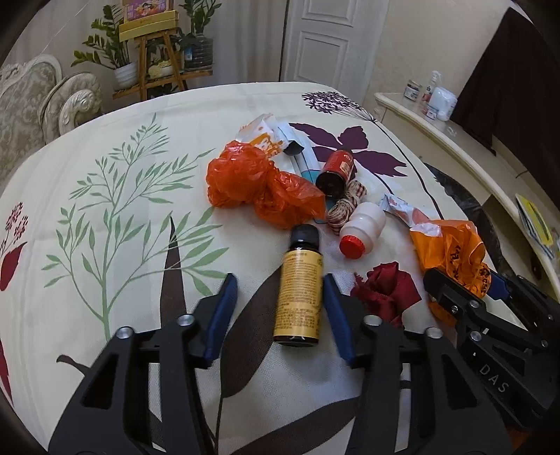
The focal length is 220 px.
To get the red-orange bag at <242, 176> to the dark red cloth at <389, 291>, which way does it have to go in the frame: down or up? down
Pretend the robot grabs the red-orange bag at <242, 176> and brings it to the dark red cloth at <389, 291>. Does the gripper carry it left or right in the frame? right
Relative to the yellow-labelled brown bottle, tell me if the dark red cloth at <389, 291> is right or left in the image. right
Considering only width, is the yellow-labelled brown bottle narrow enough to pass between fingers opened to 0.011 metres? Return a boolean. false
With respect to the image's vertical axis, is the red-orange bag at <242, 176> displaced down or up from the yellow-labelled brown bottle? up
